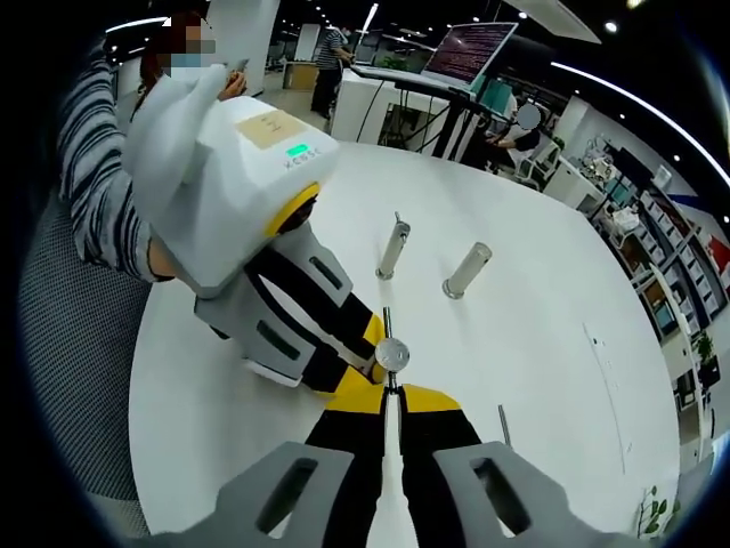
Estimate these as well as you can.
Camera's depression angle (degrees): 50 deg
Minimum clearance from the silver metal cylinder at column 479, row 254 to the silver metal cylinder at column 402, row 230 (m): 0.058 m
